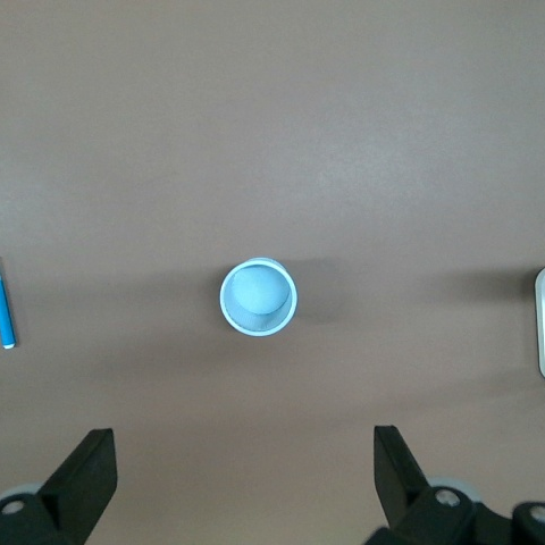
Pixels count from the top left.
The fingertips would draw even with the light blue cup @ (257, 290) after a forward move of 44.1 centimetres.
